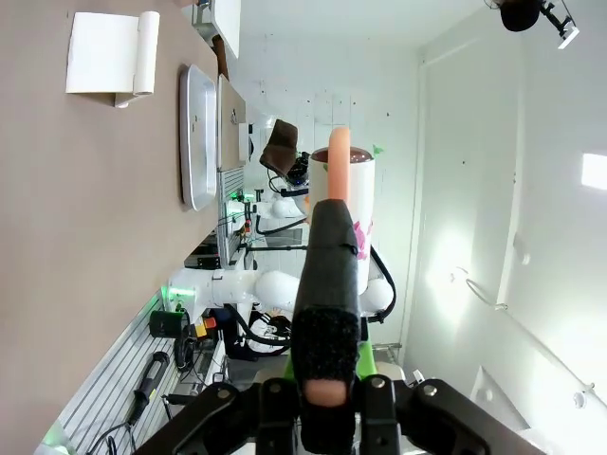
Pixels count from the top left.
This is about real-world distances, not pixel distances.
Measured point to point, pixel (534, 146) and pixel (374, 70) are 2.29 m apart.
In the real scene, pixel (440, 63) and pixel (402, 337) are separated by 3.33 m, point to point.
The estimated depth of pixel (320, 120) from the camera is 3.71 m.
